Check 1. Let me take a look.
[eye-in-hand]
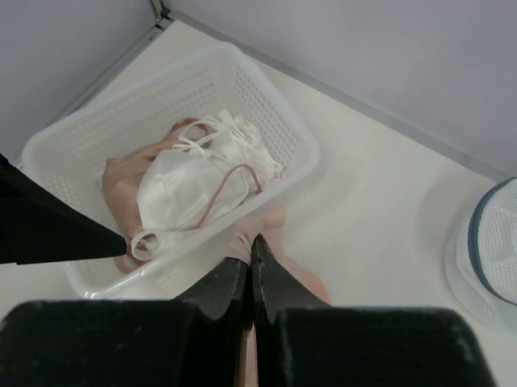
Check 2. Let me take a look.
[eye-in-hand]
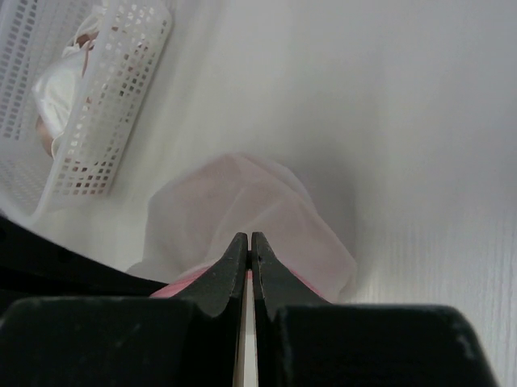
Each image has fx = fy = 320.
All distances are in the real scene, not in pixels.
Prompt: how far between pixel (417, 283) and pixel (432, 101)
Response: 150mm

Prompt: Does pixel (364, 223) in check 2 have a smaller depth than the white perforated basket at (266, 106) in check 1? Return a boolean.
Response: true

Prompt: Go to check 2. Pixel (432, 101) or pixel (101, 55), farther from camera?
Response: pixel (101, 55)

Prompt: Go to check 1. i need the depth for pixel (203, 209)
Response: 410mm

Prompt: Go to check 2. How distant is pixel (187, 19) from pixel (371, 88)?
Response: 269mm

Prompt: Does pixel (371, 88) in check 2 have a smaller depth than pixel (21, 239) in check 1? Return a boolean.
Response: false

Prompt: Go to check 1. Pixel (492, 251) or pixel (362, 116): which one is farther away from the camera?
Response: pixel (362, 116)

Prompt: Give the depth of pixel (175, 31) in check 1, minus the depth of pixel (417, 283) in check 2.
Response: 396mm

